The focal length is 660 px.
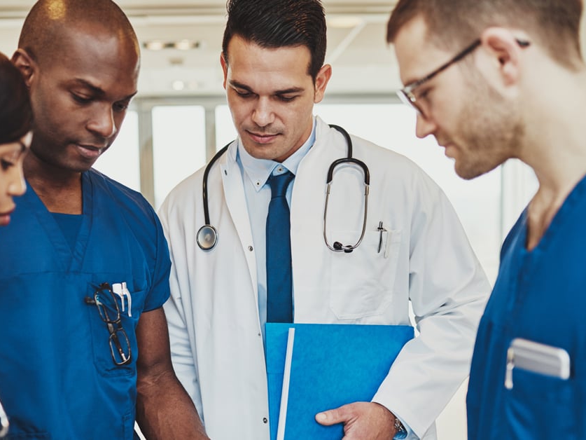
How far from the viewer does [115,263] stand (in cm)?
127

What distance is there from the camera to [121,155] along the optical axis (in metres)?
3.30

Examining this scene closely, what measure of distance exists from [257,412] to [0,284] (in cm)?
67

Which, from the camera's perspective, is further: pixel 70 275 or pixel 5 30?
pixel 5 30

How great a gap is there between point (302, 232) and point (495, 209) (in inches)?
108

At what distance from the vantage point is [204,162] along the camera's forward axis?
340 centimetres

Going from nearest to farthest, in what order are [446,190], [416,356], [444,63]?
[444,63]
[416,356]
[446,190]

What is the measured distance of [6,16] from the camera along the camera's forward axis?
2.94 meters

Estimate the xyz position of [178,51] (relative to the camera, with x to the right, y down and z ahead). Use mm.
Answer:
(-574, -847, 3270)

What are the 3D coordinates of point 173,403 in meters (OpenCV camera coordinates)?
(-0.26, 0.40, 1.41)

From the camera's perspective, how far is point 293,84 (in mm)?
1494

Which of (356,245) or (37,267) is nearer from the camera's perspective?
(37,267)

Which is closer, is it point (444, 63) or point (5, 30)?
point (444, 63)

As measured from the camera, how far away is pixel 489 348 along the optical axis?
37.5 inches

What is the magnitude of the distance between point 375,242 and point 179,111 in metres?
2.09

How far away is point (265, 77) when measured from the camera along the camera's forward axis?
4.87ft

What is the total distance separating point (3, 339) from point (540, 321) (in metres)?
0.84

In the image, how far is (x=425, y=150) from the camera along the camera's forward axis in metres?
3.67

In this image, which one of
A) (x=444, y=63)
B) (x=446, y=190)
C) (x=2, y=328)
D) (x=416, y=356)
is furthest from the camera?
(x=446, y=190)

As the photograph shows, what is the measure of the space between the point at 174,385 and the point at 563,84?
99cm

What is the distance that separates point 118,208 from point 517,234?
79 centimetres

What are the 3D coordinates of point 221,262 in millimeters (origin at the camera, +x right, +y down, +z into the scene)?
(-170, 101, 1555)

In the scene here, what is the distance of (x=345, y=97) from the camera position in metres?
3.59
